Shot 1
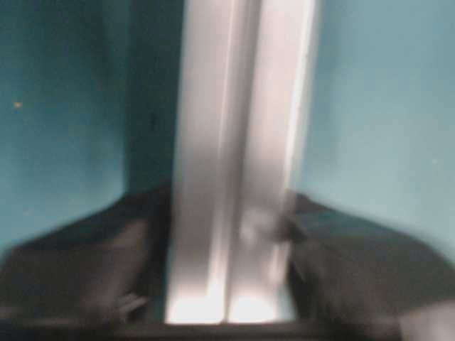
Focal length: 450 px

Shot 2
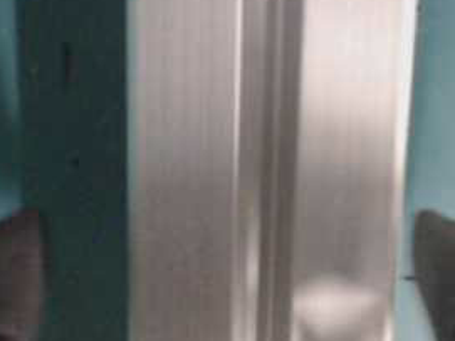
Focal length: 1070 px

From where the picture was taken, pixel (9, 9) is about 173 mm away.
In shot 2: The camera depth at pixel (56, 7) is 171 mm.
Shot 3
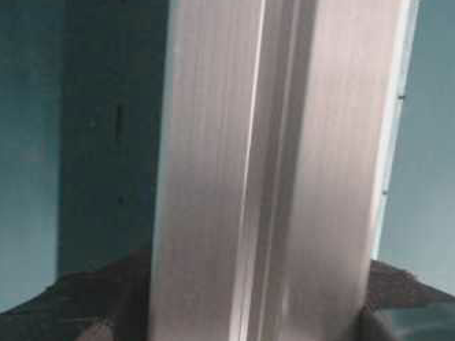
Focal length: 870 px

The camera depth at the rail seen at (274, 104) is 114 mm.
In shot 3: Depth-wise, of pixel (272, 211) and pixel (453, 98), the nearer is pixel (272, 211).
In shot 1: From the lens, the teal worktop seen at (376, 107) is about 172 mm away.
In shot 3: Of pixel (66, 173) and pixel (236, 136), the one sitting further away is pixel (66, 173).
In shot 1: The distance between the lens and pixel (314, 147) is 176 mm.
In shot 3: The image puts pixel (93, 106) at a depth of 175 mm.
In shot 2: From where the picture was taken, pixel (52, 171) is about 177 mm away.
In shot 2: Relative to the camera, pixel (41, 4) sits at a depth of 172 mm.
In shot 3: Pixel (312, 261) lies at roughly 117 mm from the camera.
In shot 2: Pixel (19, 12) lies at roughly 173 mm from the camera.
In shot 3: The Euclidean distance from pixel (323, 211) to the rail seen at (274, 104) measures 16 mm.
